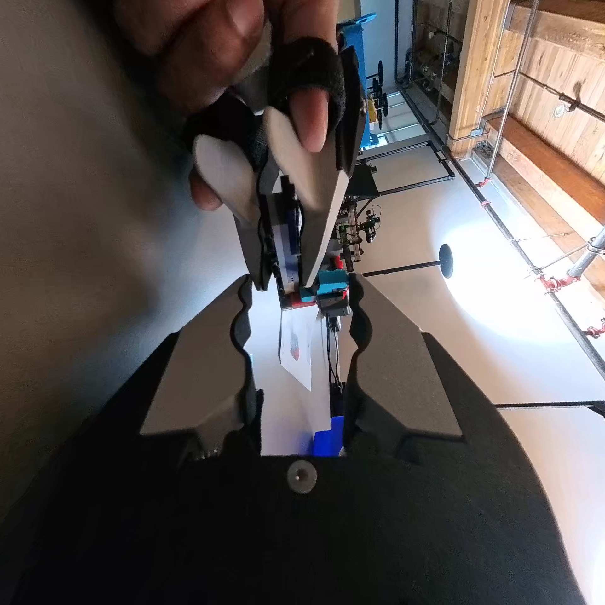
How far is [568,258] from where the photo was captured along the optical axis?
2742mm

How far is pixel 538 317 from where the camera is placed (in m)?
2.597

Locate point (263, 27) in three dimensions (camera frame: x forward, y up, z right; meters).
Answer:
(0.104, 0.113, -0.016)

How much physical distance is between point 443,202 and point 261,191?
4580 mm

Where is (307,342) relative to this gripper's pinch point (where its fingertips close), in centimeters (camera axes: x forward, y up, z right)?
(22.5, -7.4, 0.9)

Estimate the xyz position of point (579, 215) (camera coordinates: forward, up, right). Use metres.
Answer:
(2.588, 0.885, 2.823)

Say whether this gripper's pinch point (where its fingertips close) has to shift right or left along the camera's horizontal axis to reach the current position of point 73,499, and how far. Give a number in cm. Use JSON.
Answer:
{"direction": "left", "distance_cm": 4.3}

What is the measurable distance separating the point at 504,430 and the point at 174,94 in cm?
17.2

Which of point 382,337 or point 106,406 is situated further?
point 382,337

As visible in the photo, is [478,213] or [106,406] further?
[478,213]

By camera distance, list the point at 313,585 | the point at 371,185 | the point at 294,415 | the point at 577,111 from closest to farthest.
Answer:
the point at 313,585 → the point at 294,415 → the point at 371,185 → the point at 577,111

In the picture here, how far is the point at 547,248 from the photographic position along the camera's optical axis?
2947 mm

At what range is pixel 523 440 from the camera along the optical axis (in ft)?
6.890

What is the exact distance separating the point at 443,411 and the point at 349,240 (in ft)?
10.253

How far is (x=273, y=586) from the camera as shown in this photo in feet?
0.125

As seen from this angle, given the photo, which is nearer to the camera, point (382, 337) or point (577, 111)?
point (382, 337)

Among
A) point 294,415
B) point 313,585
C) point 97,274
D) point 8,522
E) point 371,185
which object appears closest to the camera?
point 313,585

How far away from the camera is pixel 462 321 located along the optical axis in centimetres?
281.3

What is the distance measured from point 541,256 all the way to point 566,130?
4.967 ft

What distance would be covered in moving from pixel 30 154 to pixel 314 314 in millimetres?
366

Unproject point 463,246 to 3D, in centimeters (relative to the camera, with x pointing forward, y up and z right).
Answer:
(336.1, 74.5, 213.8)

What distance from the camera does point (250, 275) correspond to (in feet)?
0.487

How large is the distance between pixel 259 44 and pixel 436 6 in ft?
24.277

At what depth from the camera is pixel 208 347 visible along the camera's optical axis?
0.086m

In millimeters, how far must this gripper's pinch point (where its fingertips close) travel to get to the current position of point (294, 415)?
185

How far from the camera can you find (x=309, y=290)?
154mm

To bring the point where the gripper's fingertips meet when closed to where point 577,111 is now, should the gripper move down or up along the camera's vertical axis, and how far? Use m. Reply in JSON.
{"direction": "up", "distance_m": 2.073}
